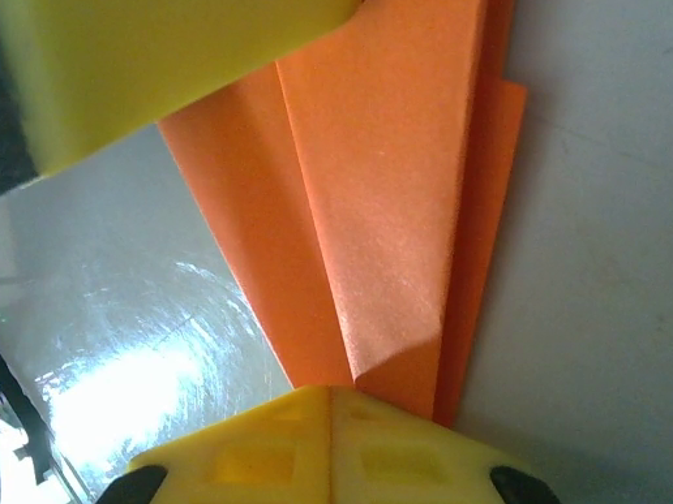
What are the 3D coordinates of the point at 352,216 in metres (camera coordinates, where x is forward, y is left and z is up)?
(0.077, -0.002, 0.005)

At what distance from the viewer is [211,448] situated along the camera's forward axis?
7.0 centimetres

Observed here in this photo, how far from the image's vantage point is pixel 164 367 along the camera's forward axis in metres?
0.156

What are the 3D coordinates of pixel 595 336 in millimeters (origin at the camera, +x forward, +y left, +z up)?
(64, -32, -10)

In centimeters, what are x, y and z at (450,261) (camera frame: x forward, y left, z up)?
(7.0, -1.5, -0.1)

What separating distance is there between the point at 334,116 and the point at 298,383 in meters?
0.056

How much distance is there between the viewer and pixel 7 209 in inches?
8.57

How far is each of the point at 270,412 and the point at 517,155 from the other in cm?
5.2

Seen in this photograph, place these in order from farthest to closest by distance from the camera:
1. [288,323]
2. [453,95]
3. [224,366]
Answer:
[224,366] → [288,323] → [453,95]

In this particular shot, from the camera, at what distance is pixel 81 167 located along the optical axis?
0.150 metres

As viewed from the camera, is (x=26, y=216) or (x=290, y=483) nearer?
(x=290, y=483)

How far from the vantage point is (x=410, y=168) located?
68 mm

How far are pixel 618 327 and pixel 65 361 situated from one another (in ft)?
0.759

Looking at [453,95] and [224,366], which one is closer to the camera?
[453,95]

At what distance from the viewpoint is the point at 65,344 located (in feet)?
0.722

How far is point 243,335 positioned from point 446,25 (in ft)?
0.275

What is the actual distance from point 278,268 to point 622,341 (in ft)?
0.187

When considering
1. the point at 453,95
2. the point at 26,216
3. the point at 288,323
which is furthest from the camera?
the point at 26,216

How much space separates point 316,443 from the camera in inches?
2.79

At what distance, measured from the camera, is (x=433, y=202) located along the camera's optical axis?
0.068m

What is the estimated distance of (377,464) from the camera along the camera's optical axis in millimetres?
74

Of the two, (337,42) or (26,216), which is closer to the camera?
(337,42)

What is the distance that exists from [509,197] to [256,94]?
0.149 ft
